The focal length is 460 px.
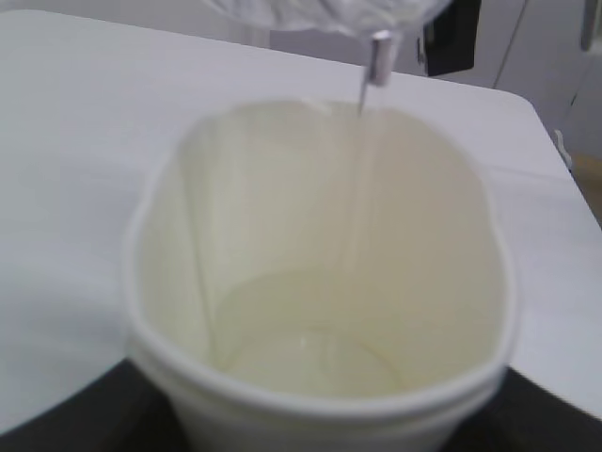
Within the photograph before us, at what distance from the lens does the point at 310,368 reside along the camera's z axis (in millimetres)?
173

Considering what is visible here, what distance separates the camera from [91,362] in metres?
0.178

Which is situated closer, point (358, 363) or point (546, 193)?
point (358, 363)

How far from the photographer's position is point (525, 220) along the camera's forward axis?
288 mm

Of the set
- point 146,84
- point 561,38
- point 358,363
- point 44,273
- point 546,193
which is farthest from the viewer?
point 561,38

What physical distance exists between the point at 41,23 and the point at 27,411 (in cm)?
45.4

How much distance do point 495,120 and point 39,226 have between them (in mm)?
361

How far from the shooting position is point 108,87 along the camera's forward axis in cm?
37.9

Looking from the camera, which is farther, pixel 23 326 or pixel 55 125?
pixel 55 125

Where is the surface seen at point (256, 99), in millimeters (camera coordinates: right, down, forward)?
(-37, -92, 382)

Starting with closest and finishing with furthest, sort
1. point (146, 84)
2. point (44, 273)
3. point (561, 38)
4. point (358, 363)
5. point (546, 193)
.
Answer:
point (358, 363) < point (44, 273) < point (546, 193) < point (146, 84) < point (561, 38)

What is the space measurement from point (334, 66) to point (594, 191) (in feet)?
3.731

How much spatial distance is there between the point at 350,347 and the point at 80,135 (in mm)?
237

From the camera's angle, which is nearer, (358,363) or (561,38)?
(358,363)

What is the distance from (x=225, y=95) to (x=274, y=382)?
27.9cm

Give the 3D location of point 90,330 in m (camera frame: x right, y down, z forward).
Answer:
(-0.085, 0.049, 0.190)

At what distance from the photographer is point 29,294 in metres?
0.201

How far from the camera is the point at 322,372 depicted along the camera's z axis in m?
0.172

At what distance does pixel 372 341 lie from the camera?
0.179 meters

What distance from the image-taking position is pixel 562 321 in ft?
0.728

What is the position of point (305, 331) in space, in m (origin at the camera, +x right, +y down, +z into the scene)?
(0.002, 0.049, 0.185)

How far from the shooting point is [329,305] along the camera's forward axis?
183 mm

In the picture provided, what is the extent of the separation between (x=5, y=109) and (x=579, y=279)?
38.1 cm
